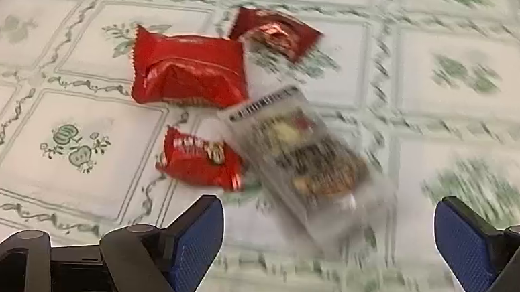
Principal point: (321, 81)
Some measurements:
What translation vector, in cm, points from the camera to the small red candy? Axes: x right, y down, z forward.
[-5.6, 3.2, 21.5]
